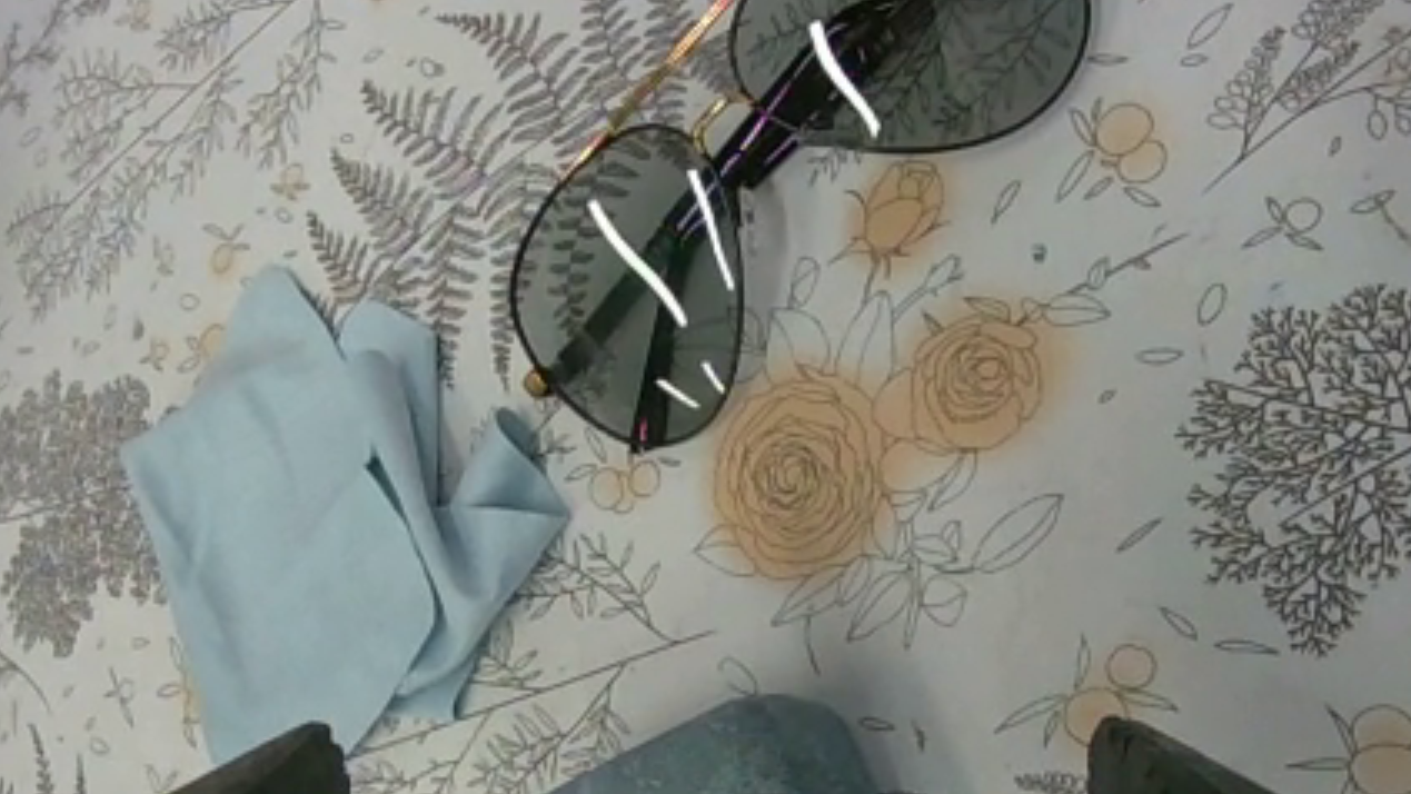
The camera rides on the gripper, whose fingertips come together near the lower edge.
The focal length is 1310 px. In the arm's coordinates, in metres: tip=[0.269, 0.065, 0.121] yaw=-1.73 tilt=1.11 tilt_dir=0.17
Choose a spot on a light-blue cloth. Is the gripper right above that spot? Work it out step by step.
Light-blue cloth: at (338, 595)
Spot straight below the gripper: (1040, 763)
Gap right in the picture ≈ -0.170 m
Gap up in the picture ≈ 0.044 m
Picture right, in the arm's axes = (cos(yaw), sin(yaw)) = (cos(-1.73), sin(-1.73)) = (-0.159, -0.987)
Picture up, in the arm's axes = (-sin(yaw), cos(yaw)) = (0.987, -0.159)
Move = gap right × picture right + gap up × picture up = -0.170 × (-0.159, -0.987) + 0.044 × (0.987, -0.159) = (0.070, 0.161) m
New position = tip + move = (0.269, 0.065) + (0.070, 0.161) = (0.339, 0.226) m
Distance to move = √(0.070² + 0.161²) = 0.176 m
Lined up (within 0.02 m)? 0.176 ≥ 0.02, so no
